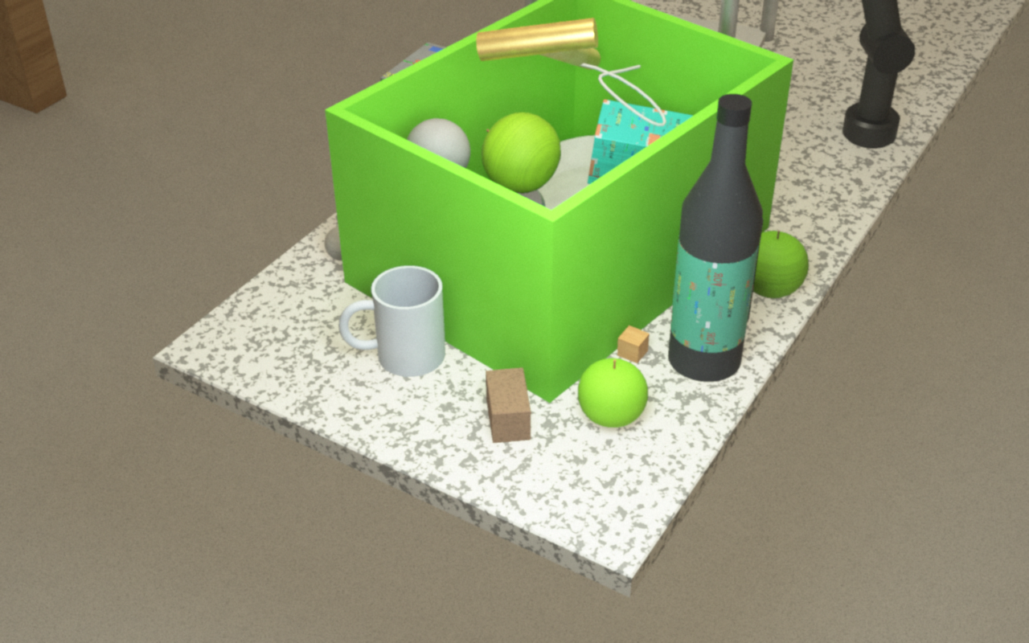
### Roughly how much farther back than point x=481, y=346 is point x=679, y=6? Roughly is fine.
65 cm

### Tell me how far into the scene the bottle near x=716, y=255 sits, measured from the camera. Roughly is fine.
119 cm

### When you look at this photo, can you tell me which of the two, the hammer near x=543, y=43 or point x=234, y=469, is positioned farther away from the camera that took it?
Point x=234, y=469

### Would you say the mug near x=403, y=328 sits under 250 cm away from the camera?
Yep

